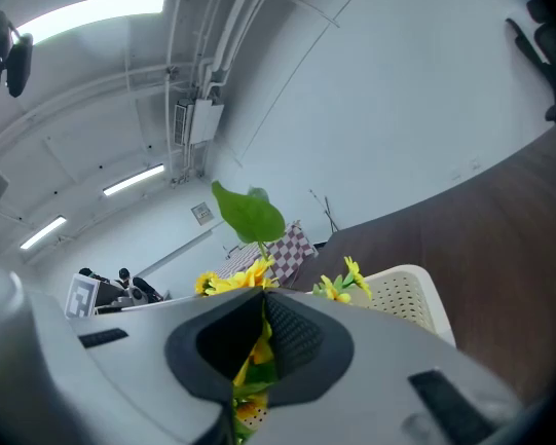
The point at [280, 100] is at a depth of 61 inches.
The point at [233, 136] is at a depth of 96 inches.
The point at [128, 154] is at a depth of 77 inches.
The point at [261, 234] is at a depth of 5 inches.
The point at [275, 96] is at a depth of 61 inches.
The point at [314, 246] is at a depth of 101 inches.
